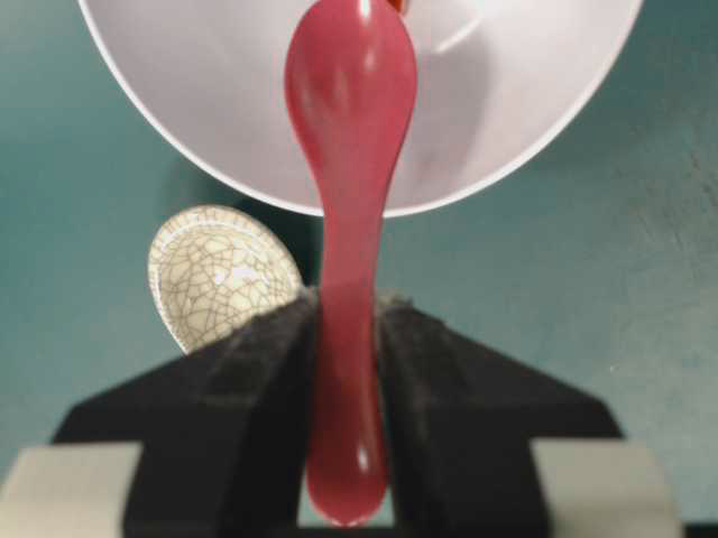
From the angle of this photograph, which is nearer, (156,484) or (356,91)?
(156,484)

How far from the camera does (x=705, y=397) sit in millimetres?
281

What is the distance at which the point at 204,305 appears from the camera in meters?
0.290

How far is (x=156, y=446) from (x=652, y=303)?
0.234 meters

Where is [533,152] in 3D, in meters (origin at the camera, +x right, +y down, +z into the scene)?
(0.047, -0.033, 0.191)

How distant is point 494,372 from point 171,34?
171mm

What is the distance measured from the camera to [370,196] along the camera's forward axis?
0.536 ft

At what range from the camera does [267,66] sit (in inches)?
9.64

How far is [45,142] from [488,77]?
18.8cm

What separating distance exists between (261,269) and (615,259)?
0.132 m

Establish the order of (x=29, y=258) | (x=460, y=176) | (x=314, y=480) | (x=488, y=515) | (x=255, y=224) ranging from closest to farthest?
(x=488, y=515) → (x=314, y=480) → (x=460, y=176) → (x=255, y=224) → (x=29, y=258)

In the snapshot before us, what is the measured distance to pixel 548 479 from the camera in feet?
0.237

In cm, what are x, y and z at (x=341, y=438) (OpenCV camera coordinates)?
(-0.3, 3.2, 14.7)

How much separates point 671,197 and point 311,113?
0.486 feet

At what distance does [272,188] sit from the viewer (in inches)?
8.42

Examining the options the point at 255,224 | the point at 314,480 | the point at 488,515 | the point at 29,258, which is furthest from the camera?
the point at 29,258

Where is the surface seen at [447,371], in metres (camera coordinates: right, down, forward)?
(0.012, 0.012, 0.097)

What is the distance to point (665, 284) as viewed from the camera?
0.874 feet

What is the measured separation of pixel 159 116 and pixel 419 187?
3.06 inches

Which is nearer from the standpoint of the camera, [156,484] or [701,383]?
[156,484]

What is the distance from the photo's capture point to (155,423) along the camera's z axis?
0.264 feet

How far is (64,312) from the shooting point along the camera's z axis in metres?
0.339
